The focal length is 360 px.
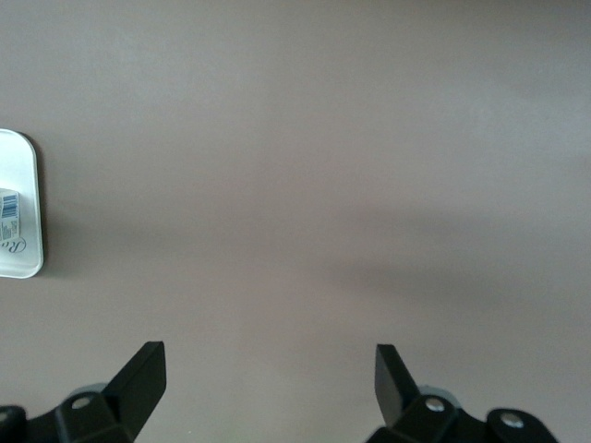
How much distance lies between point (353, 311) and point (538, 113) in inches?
15.00

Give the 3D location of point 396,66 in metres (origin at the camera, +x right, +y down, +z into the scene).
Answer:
(0.129, -0.204, 0.465)

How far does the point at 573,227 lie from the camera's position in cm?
51.8

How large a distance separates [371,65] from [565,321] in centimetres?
49.5

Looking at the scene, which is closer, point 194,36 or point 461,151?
point 194,36

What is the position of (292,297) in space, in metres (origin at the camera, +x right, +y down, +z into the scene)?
(-0.009, 0.115, 0.550)

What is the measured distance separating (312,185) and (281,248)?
0.104 m

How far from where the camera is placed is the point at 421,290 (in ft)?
1.788

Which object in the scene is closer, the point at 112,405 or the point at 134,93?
the point at 112,405

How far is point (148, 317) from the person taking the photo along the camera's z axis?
0.562 meters

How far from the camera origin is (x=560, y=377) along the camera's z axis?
582 millimetres

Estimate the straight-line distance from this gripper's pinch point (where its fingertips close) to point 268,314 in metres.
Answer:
0.404

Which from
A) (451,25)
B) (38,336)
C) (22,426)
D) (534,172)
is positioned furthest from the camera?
(38,336)

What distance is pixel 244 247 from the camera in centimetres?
53.0

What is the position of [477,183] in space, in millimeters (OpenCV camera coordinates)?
(255, -56, 503)

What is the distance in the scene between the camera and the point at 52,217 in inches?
20.52

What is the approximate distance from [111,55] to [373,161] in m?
0.376

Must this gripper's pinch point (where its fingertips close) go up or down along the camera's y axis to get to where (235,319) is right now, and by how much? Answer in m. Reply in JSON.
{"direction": "down", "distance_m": 0.093}

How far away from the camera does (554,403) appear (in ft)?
1.954

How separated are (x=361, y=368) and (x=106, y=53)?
592mm

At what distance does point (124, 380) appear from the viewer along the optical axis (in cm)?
11.9

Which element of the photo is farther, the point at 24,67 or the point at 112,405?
the point at 24,67

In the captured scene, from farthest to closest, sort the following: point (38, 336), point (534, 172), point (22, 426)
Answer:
point (38, 336), point (534, 172), point (22, 426)

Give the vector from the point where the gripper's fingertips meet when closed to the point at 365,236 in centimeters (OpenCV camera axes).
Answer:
(10.9, -4.0, 36.0)

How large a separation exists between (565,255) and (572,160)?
0.465 feet

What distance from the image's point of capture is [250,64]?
46.6 centimetres

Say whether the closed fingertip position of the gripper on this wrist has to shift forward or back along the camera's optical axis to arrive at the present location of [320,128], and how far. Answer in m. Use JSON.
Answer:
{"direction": "forward", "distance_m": 0.322}
